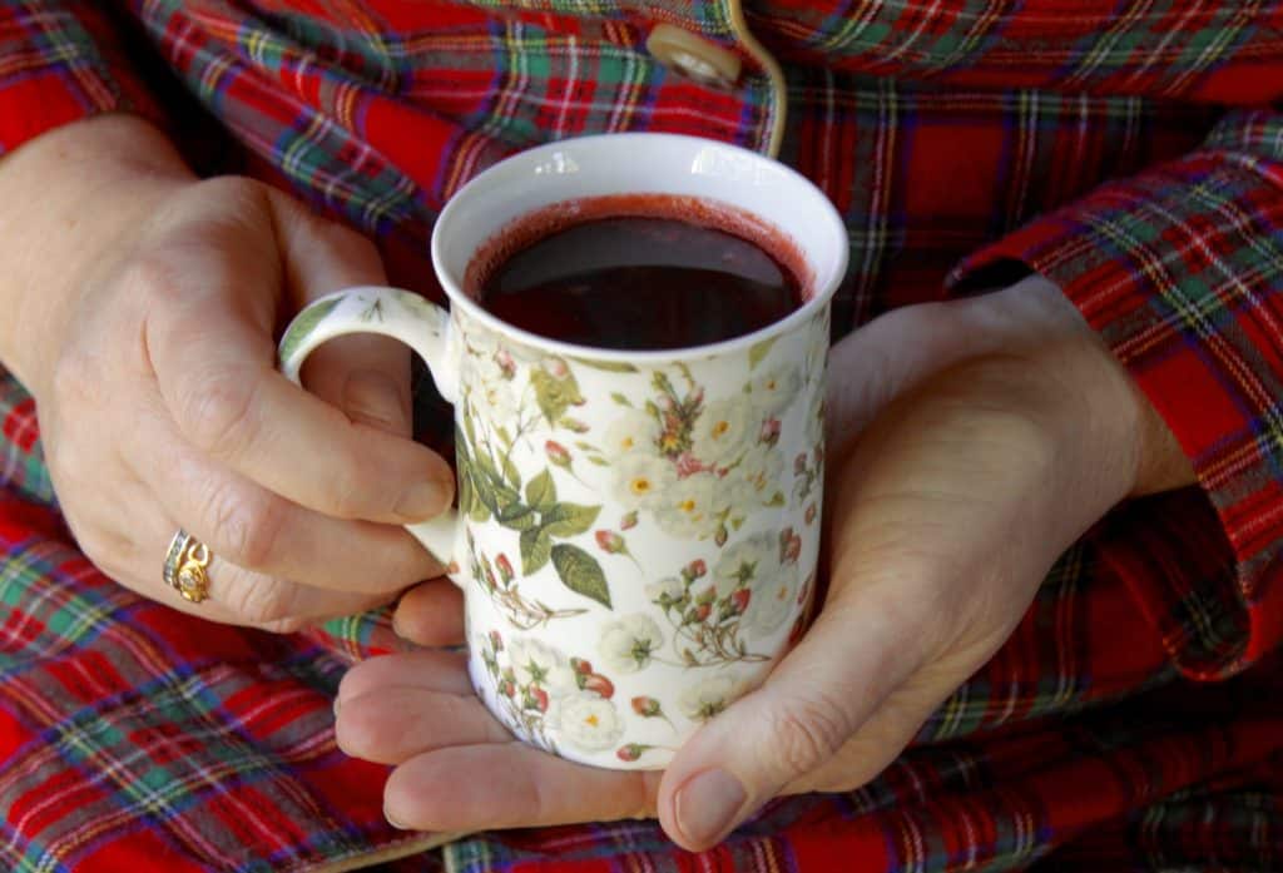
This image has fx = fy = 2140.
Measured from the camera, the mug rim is 395 millimeters away.
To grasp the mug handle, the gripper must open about 34 millimeters.
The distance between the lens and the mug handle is 442 millimeters.
